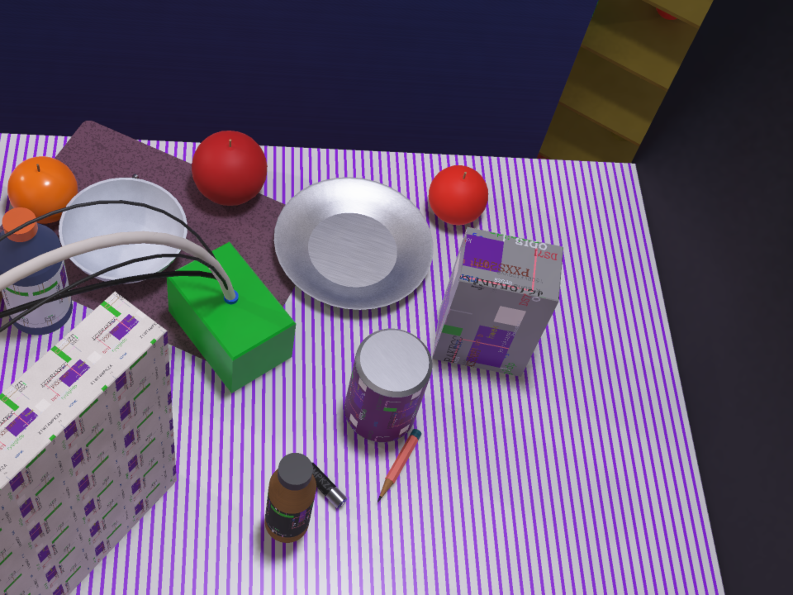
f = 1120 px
> Checking: how far is pixel (440, 214) from my camera right now in cm? Leave out the unit.
126.2
> What's the camera depth reading for the bottle at (290, 498) in cm? Leave out the unit.
98.3
> Tell me if the pencil at (400, 461) is nearer to the camera than 190 centimeters.
yes
> How far back from the lens is pixel (315, 254) in cm? Leave out the unit.
123.9
> How far off is the can at (387, 384) from whoever took this picture in cm? Leave out the unit.
104.7
> Roughly how far is pixel (44, 538) from the can at (387, 384) in the actual scene in cm? Leave out the unit.
33.4
